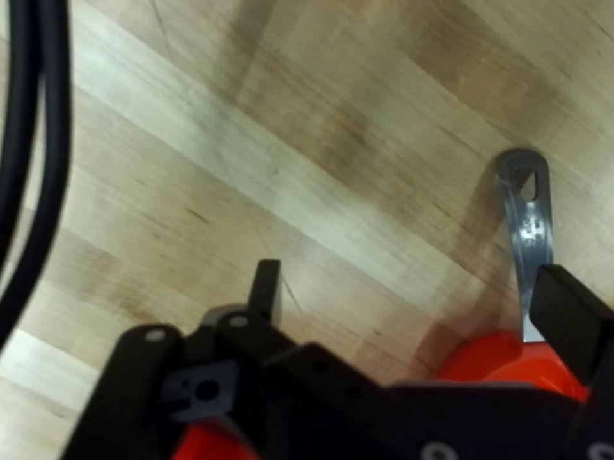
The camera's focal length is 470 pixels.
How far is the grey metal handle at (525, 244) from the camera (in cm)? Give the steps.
Real size ~ 1.6 cm
Edge pixels: (511, 247), (552, 241)
Apparent size = sqrt((552 - 511)**2 + (247 - 241)**2) = 41 px
Depth = focal length * real size / apparent size = 470 * 1.6 / 41 = 18.3 cm
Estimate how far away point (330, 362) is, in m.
0.09
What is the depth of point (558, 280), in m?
0.14
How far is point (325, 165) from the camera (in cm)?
18.6
